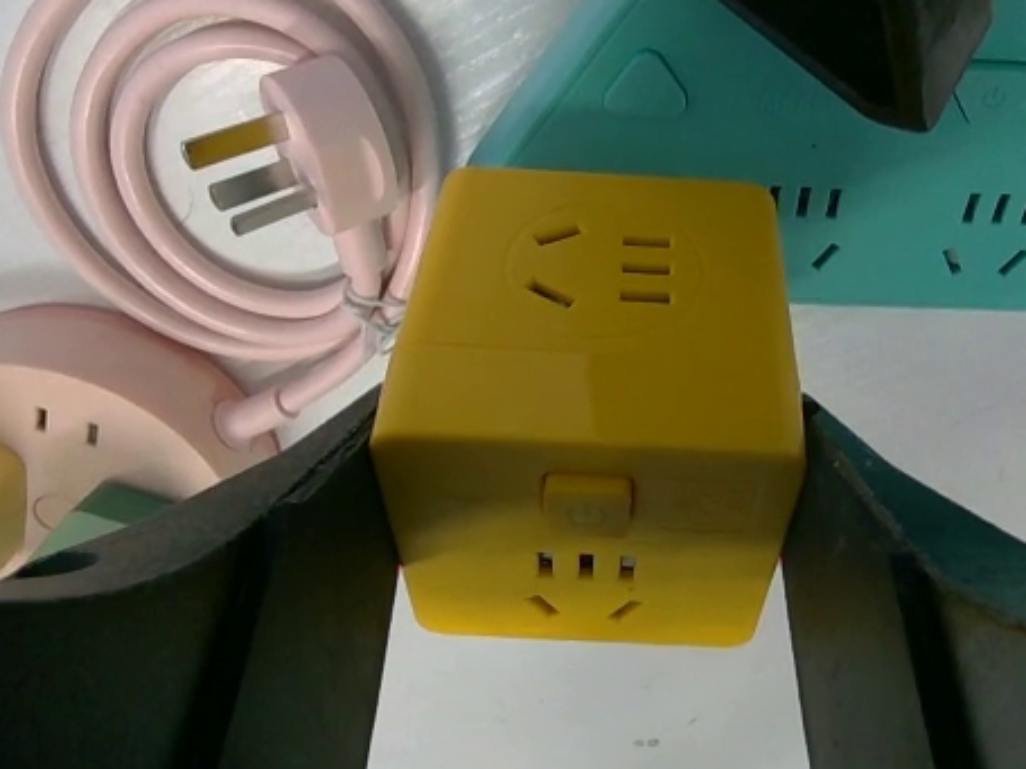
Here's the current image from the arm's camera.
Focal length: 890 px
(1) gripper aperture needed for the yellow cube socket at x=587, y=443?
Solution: 5.7 cm
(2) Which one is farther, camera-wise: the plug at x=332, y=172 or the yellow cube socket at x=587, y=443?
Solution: The plug
